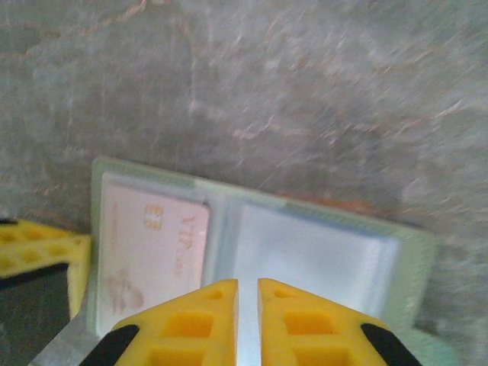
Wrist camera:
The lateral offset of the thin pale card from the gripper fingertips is 46 millimeters left.
